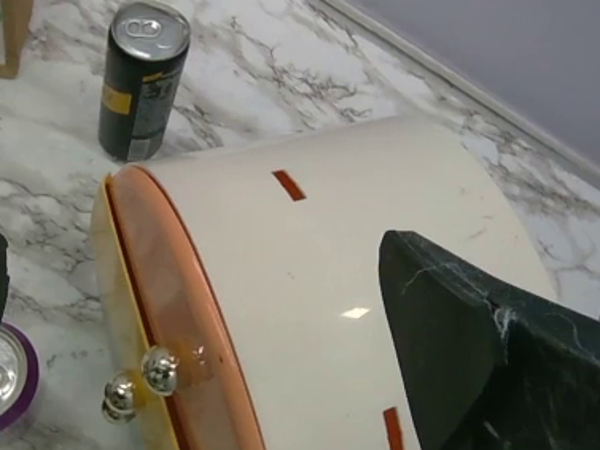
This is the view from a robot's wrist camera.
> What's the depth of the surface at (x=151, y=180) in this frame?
About 11.0 inches
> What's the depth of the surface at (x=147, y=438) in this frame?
About 14.5 inches
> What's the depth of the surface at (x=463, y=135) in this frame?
About 26.6 inches
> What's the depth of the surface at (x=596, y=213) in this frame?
About 27.6 inches
